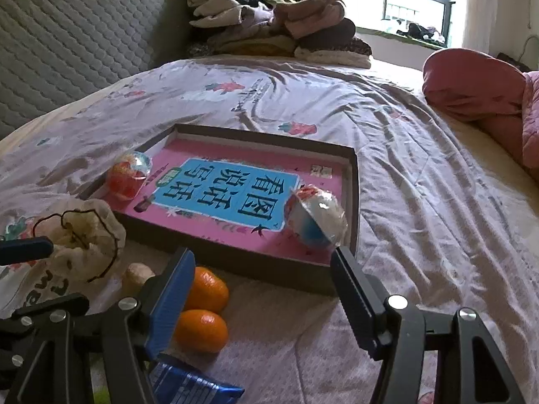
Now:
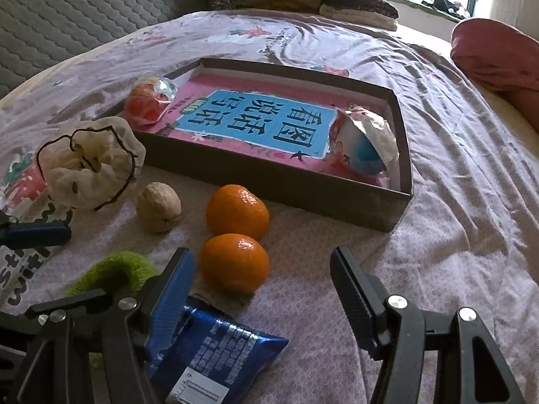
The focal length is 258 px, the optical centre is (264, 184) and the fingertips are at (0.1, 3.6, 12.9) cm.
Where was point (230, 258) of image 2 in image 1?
[197, 328]
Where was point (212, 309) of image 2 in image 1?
[185, 365]
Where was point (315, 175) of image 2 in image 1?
[267, 257]
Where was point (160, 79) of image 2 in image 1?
[136, 156]
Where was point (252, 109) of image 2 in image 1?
[220, 180]
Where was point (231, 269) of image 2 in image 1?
[198, 336]
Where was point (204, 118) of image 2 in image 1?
[177, 191]
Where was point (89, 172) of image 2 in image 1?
[80, 250]
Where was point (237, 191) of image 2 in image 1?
[200, 275]
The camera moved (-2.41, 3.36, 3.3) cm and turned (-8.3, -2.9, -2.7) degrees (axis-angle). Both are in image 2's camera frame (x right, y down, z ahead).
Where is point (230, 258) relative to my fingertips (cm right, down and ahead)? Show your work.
In image 1: (197, 328)
Lens distortion: too large to triangulate
Depth by eye: about 12.7 cm
Right of the camera = (x - centre x) * depth / focal length = (230 - 264) * 12.7 / 258 = -1.7 cm
Down from the camera = (y - centre y) * depth / focal length = (258 - 184) * 12.7 / 258 = 3.6 cm
Offset = (right, down, depth) - fingertips = (-1.7, 3.6, 12.7) - (0.1, 3.6, 12.9) = (-1.8, 0.0, -0.2) cm
Between the fingers? yes
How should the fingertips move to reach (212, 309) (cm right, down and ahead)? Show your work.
In image 1: (185, 365)
Lens distortion: too large to triangulate
Depth by eye: about 12.7 cm
Right of the camera: about -2.8 cm
Down from the camera: about 6.8 cm
Offset = (right, down, depth) - fingertips = (-2.8, 6.8, 12.7) - (0.1, 3.6, 12.9) = (-2.9, 3.2, -0.2) cm
Between the fingers? no
